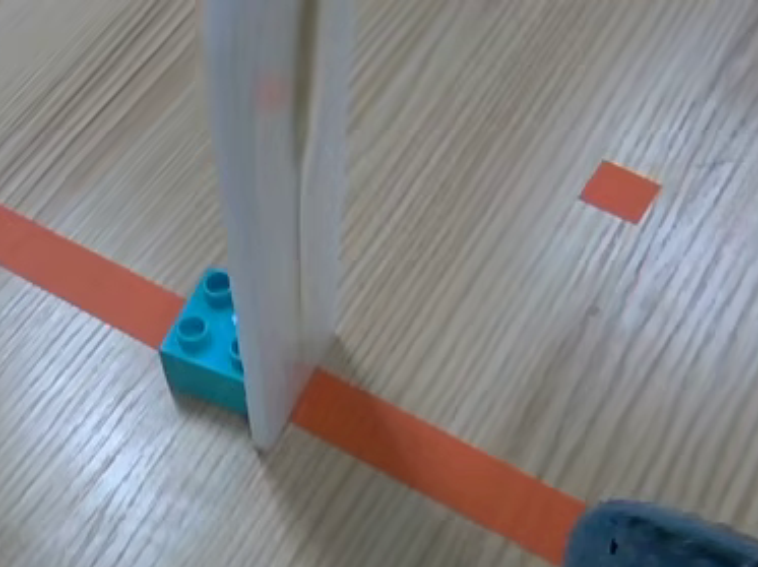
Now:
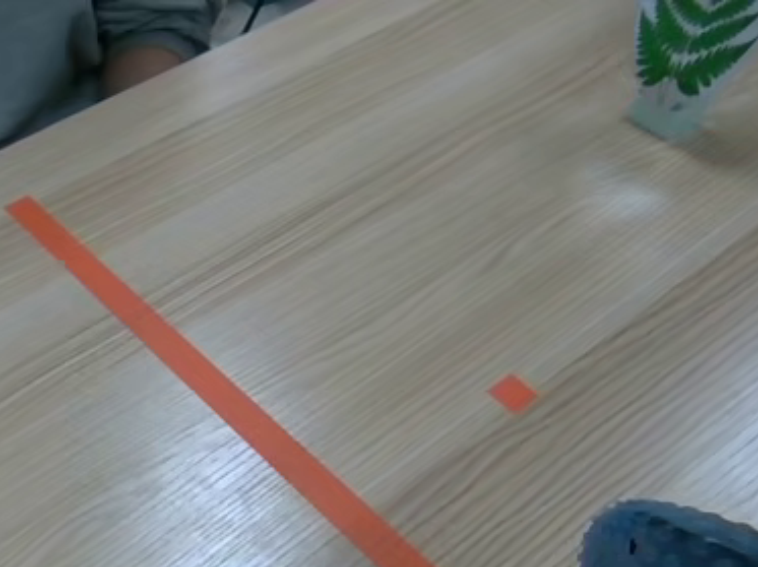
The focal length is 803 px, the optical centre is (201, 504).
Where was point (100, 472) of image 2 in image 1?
[3, 517]
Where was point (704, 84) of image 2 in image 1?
out of view
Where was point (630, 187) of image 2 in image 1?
out of view
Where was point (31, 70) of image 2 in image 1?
out of view
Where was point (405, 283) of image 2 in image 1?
[379, 51]
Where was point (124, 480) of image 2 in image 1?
[51, 520]
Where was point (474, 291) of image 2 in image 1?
[489, 37]
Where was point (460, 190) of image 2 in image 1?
out of view
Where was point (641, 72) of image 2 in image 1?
out of view
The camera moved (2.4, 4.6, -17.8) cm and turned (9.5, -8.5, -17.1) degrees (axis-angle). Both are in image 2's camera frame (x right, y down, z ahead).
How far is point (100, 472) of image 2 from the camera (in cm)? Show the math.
Same point in image 1: (3, 517)
Lens distortion: small
Without the rotation = (3, 517) rotated by (-9.5, 8.5, 17.1) degrees = (108, 607)
Disparity in y = 607 − 472 = 135 px
Pixels from centre = 607 − 504 = 103 px
Depth = (focal length × move down − pixels from centre × move ahead) ÷ disparity = (803 × 4.6 − 103 × (-17.8)) ÷ 135 = (3693.8 − (-1833.4)) ÷ 135 = 5527.2 ÷ 135 = 40.9 cm
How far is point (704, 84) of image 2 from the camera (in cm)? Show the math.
Same point in image 1: out of view, so can't triangulate
Estimated depth ≈ 48.8 cm
